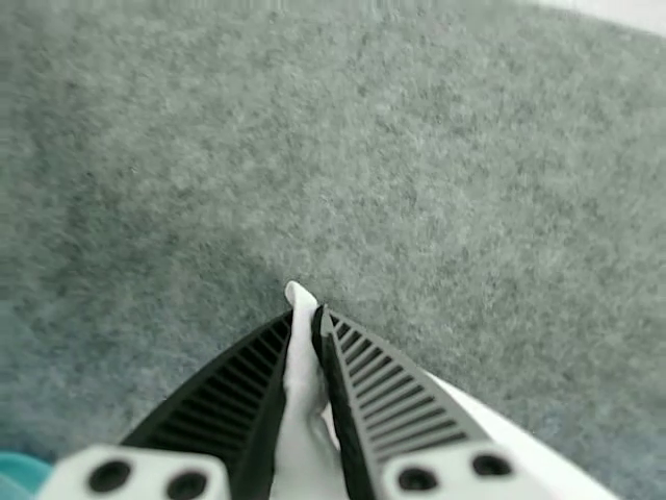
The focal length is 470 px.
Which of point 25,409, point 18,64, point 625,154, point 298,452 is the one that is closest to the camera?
point 298,452

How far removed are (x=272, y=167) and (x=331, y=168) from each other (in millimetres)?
21

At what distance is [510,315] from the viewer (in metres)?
0.17

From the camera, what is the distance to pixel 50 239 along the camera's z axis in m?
0.15

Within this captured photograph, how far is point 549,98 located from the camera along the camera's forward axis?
19.1cm

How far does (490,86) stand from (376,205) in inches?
2.79

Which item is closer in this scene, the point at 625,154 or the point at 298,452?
the point at 298,452

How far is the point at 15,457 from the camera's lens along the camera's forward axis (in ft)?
0.42

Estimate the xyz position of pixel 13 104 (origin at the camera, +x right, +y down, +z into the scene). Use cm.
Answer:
(-11.0, -5.0, 16.2)

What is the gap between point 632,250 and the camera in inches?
7.03

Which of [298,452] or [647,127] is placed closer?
[298,452]

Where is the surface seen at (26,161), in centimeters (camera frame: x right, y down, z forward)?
(-10.3, -3.0, 15.8)

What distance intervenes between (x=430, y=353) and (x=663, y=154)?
12.9 centimetres

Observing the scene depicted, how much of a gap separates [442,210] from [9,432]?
156 mm

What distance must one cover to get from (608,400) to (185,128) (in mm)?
175

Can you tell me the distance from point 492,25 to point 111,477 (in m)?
0.20

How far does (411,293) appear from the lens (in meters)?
0.16

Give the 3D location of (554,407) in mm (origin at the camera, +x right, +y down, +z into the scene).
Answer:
(75, 53, 160)

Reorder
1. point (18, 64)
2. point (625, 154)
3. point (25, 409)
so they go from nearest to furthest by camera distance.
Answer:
point (25, 409) < point (18, 64) < point (625, 154)

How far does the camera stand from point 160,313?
0.15 m

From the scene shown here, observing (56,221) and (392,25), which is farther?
(392,25)

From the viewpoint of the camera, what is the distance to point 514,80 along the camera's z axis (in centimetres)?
19.1

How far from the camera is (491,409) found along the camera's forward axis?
0.16 m
